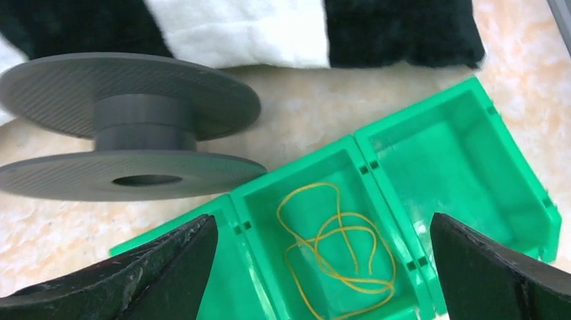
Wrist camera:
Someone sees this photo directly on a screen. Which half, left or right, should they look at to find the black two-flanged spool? Left
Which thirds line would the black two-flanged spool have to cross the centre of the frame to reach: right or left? Right
